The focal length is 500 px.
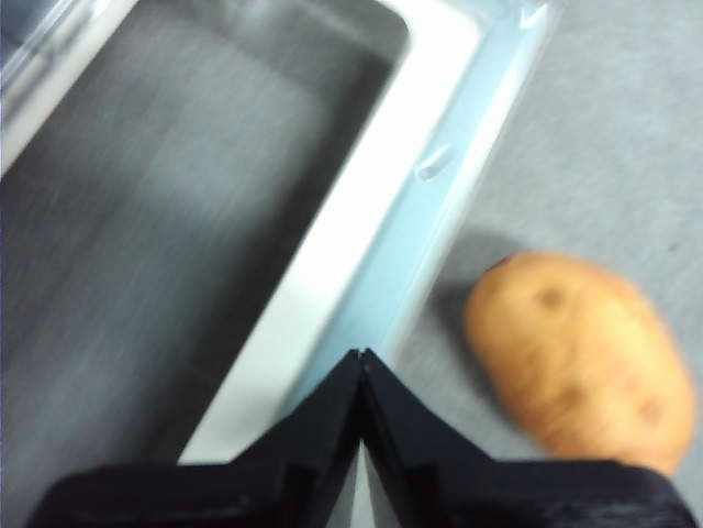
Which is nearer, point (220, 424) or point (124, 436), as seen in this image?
point (220, 424)

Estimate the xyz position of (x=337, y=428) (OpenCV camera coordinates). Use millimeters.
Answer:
(-4, 29, 90)

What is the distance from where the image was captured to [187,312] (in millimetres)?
190

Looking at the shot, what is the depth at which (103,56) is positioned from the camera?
199mm

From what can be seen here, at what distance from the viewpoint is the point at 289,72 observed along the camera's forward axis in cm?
21.4

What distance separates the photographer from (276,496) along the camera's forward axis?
0.174 feet

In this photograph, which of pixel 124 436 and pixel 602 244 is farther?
pixel 602 244

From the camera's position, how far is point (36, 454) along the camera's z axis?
0.17 m

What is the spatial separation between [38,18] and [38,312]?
0.348 feet

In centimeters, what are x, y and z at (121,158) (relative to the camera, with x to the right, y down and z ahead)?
(-9.2, -4.1, 19.4)

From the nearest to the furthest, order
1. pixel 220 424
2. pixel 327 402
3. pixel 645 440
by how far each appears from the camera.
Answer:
pixel 327 402 < pixel 220 424 < pixel 645 440

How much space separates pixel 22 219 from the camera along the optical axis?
0.18 metres

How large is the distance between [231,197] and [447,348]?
109 millimetres

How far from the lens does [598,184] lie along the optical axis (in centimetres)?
23.6

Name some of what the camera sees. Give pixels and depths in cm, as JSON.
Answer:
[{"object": "potato", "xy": [578, 356], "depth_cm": 17.5}, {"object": "lowered door", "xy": [164, 220], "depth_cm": 19.4}]

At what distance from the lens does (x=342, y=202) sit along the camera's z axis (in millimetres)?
171

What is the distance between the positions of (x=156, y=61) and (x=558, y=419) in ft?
0.68

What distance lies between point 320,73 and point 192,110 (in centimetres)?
5.6
